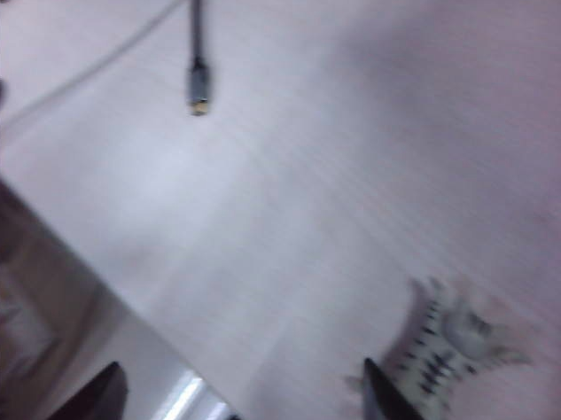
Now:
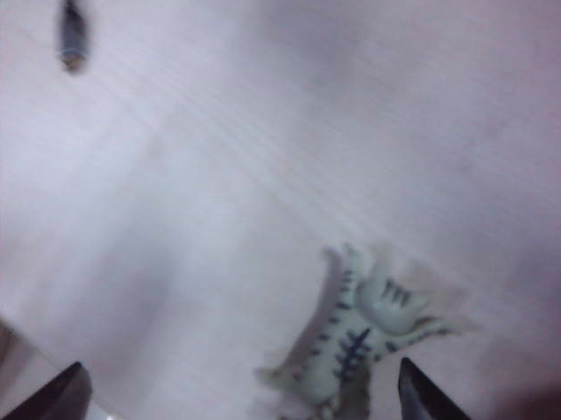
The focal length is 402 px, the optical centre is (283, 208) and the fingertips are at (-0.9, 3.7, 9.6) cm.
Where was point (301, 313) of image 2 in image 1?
[387, 333]
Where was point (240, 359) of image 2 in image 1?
[331, 366]
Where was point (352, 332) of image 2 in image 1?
[437, 354]
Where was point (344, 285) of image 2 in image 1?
[430, 314]
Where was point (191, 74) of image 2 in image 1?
[300, 124]
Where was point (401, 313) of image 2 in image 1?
[481, 342]
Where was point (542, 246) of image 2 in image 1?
out of view
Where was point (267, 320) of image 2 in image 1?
[357, 336]
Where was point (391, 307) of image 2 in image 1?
[473, 337]
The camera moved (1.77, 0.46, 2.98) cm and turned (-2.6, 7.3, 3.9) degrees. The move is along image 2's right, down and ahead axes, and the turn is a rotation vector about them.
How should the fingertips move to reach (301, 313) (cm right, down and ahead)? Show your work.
Match in image 1: (387, 333)
Lens distortion: small
With the camera's turn undone = (387, 333) rotated by (2.6, -7.3, -3.9) degrees = (340, 305)
Parallax in x = 340 - 301 = 39 px
Pixels from centre = 340 - 283 = 57 px
Depth = (focal length * move right - pixels from centre * move ahead) / parallax = (402 * 1.77 - 57 * 2.98) / 39 = (711.54 - 169.86) / 39 = 541.68 / 39 = 13.9 cm
Right of the camera = (x - centre x) * depth / focal length = (301 - 283) * 13.9 / 402 = 0.6 cm
Down from the camera = (y - centre y) * depth / focal length = (313 - 208) * 13.9 / 402 = 3.6 cm
From the fingertips = (right, down, depth) - fingertips = (0.6, 3.6, 13.9) - (-0.9, 3.7, 9.6) = (1.5, -0.1, 4.3) cm
Is that point where the fingertips would close? no
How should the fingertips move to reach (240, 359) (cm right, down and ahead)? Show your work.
Match in image 1: (331, 366)
Lens distortion: small
With the camera's turn undone = (331, 366) rotated by (2.6, -7.3, -3.9) degrees = (289, 342)
Parallax in x = 289 - 240 = 49 px
Pixels from centre = 289 - 283 = 6 px
Depth = (focal length * move right - pixels from centre * move ahead) / parallax = (402 * 1.77 - 6 * 2.98) / 49 = (711.54 - 17.88) / 49 = 693.66 / 49 = 14.2 cm
Right of the camera = (x - centre x) * depth / focal length = (240 - 283) * 14.2 / 402 = -1.5 cm
Down from the camera = (y - centre y) * depth / focal length = (359 - 208) * 14.2 / 402 = 5.3 cm
From the fingertips = (right, down, depth) - fingertips = (-1.5, 5.3, 14.2) - (-0.9, 3.7, 9.6) = (-0.6, 1.6, 4.6) cm
Is that point where the fingertips would close? no
